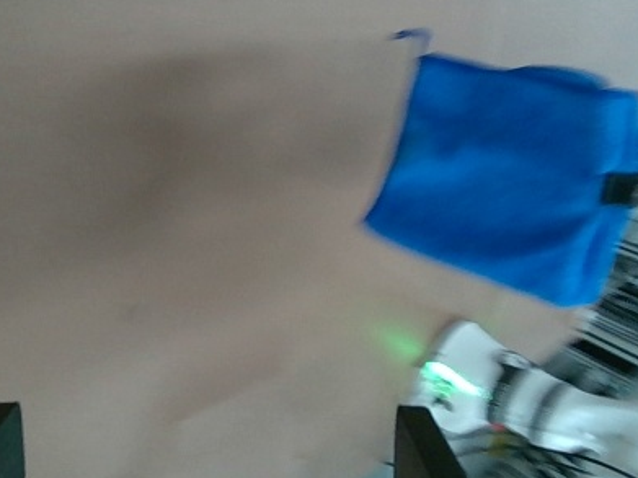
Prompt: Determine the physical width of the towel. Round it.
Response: Around 16 centimeters.

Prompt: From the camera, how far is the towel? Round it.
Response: Around 44 centimeters.

